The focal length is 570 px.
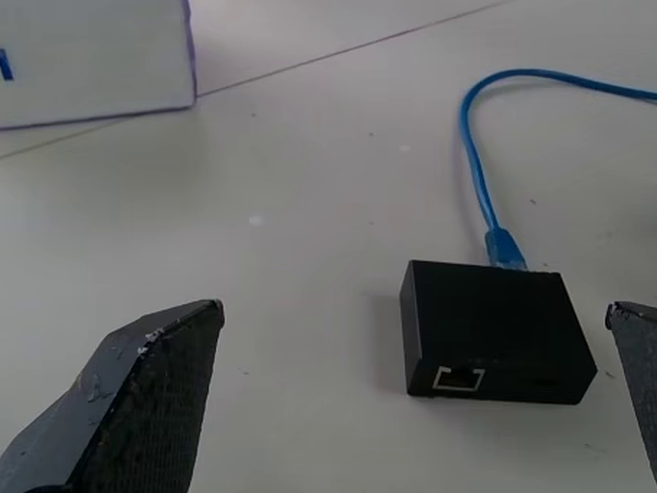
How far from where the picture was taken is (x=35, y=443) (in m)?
0.061

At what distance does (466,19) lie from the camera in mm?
402

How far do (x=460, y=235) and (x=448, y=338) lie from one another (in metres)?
0.071

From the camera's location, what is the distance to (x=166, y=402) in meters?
0.076

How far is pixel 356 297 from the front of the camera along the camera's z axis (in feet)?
0.613

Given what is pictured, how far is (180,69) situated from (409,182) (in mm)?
111

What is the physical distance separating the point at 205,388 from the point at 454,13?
1.237 ft

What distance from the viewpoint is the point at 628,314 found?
9.2 centimetres

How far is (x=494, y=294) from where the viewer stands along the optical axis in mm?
174

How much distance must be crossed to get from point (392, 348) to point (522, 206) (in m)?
0.099

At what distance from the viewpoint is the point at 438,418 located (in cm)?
15.6

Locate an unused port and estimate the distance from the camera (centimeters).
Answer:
[460,379], 15.8 centimeters

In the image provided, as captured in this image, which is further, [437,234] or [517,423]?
[437,234]

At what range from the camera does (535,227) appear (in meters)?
0.224

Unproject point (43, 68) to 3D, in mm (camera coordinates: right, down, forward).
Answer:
(-112, -70, 232)

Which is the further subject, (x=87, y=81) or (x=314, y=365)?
(x=87, y=81)

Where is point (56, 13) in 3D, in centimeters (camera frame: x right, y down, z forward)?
(-10.1, -8.7, 22.1)

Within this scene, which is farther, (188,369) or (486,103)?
(486,103)
